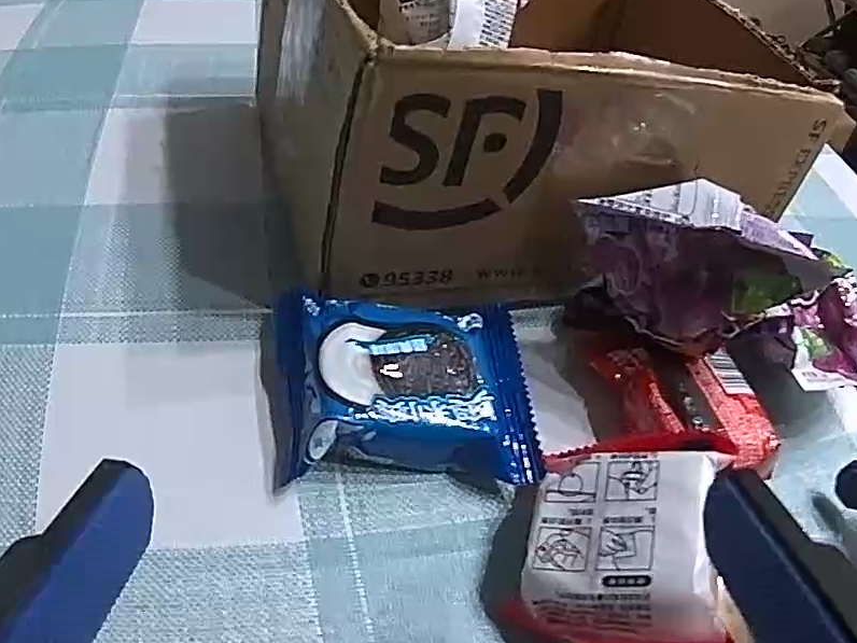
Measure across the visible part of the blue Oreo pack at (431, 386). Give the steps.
True size ≈ 8.2 cm
Endpoints: (287, 385), (526, 388)
Size in the image = √((526 − 287)² + (388 − 385)²) = 239 px
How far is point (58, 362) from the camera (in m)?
0.22
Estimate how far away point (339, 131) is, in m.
0.20
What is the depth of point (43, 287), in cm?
23.8
